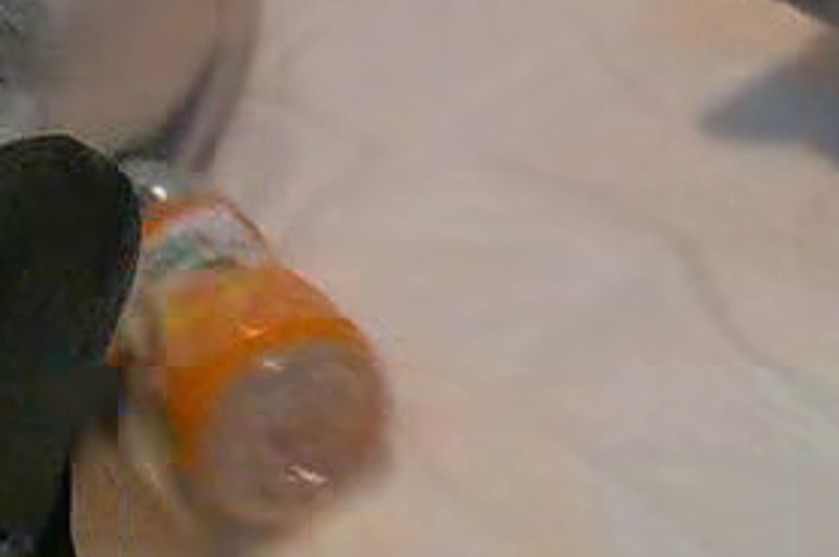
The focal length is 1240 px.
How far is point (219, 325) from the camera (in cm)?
30.0
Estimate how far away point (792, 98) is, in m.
0.419
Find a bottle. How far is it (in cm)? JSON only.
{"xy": [258, 395], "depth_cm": 29.3}
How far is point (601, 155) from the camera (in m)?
0.415
